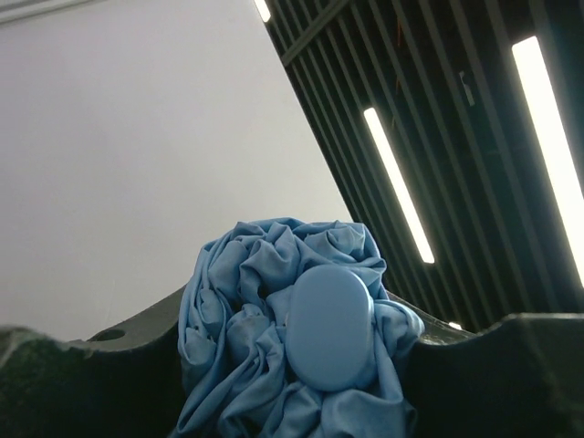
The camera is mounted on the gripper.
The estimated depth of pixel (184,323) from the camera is 81mm.
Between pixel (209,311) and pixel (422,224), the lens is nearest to pixel (209,311).
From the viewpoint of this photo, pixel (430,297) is 2616mm away.
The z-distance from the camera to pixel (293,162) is 849mm.
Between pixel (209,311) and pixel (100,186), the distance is 701mm.
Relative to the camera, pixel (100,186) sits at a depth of 688mm.
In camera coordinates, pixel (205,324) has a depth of 85mm.
